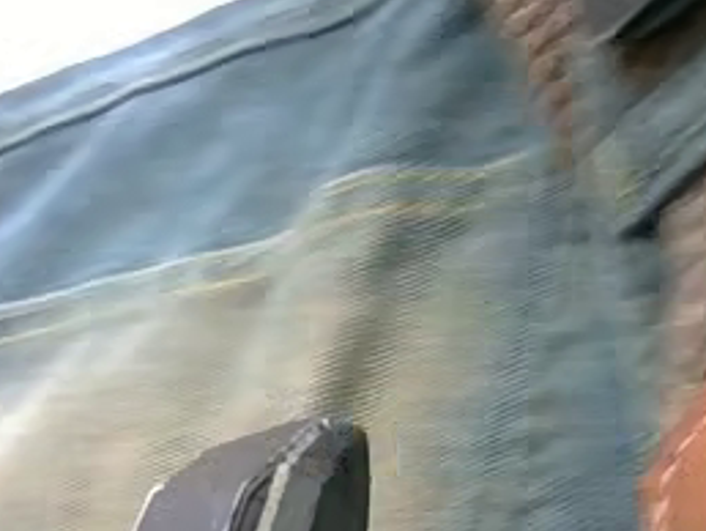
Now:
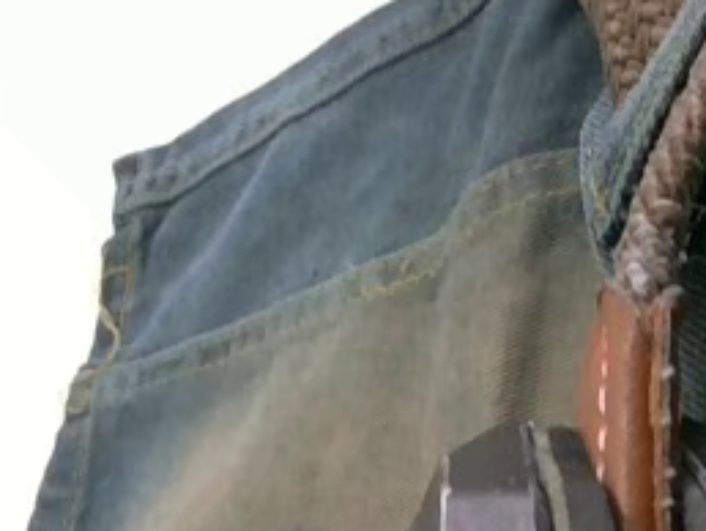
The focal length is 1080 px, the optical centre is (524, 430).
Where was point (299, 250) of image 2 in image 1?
[122, 230]
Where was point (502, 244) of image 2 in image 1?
[343, 257]
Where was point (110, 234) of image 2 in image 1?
out of view
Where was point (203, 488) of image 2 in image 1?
out of view
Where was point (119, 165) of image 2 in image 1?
out of view
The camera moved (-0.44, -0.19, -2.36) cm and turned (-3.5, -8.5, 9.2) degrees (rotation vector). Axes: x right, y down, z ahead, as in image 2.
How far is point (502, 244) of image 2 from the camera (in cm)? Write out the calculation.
In image 1: (343, 257)
Lens distortion: small
Without the rotation = (343, 257) rotated by (3.5, 8.5, -9.2) degrees = (473, 210)
Disparity in y = 210 - 244 = -34 px
Pixels from centre = 210 - 430 = -220 px
Depth = (focal length × move down - pixels from centre × move ahead) / disparity = (1080 × (-0.19) - (-220) × (-2.36)) / (-34) = (-205.2 - 519.2) / (-34) = -724.4 / (-34) = 21.3 cm
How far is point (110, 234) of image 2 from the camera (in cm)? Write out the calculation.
In image 1: out of view, so can't triangulate
Estimated depth ≈ 37.4 cm
